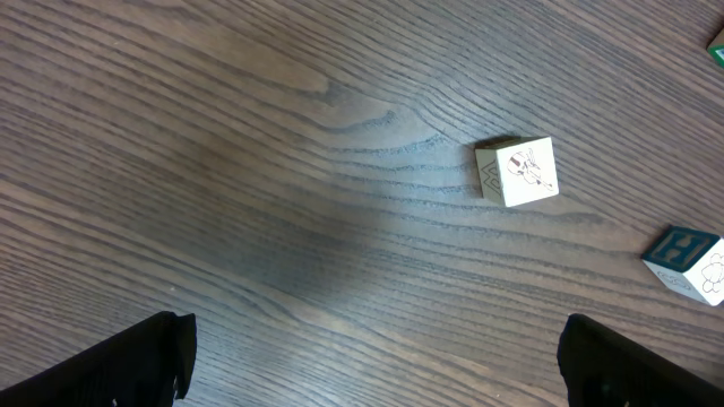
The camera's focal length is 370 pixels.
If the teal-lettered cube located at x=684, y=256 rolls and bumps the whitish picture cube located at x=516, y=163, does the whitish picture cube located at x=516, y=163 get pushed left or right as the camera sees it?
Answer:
left
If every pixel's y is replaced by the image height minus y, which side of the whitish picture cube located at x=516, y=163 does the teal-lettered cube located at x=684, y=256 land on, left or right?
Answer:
right
